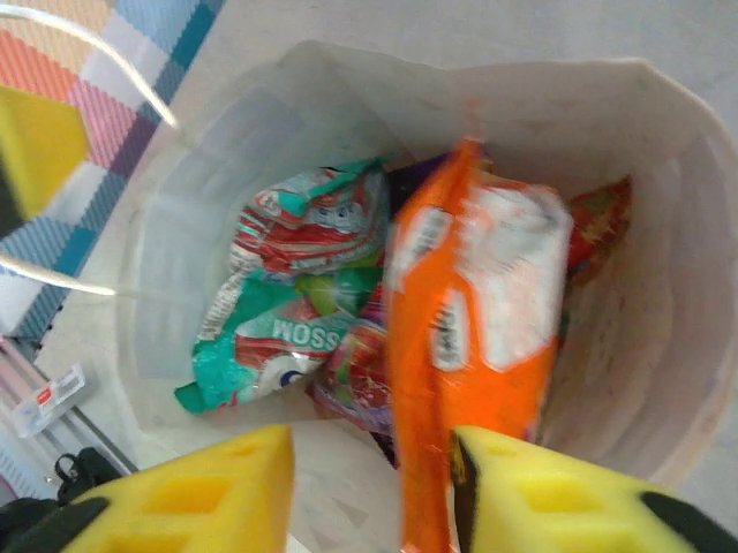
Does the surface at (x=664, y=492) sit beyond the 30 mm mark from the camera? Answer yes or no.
Yes.

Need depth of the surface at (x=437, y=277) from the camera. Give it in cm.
15.1 cm.

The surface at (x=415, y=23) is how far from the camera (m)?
0.465 m.

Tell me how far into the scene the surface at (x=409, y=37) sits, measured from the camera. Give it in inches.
18.3 in.

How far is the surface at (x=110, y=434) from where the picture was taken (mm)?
512 mm.

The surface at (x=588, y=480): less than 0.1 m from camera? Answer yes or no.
Yes.

